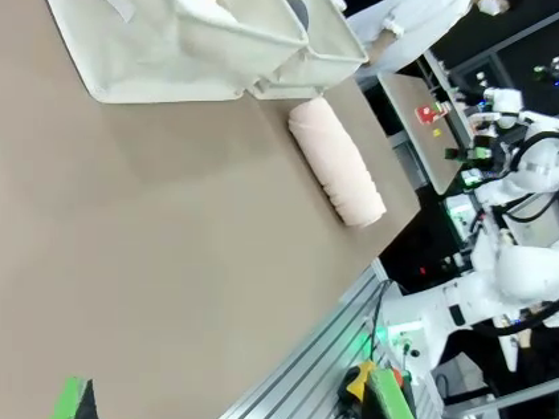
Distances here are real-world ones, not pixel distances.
est. distance the point at column 400, row 90 to the point at column 196, row 267: 190.5 cm.
the point at column 196, row 267 observed depth: 46.7 cm.
camera range to the point at column 319, row 84: 82.5 cm.
depth at the point at column 400, row 90: 215.1 cm.
distance between the point at column 338, row 69 and the point at column 420, row 131: 143.2 cm.
farther target (the point at column 256, row 167, the point at column 526, row 268): The point at column 526, row 268.
nearer item, the point at column 420, row 131 vs the point at column 338, row 69: The point at column 338, row 69.
3D distance between the point at column 319, row 84 and the point at column 256, row 167: 26.9 cm.
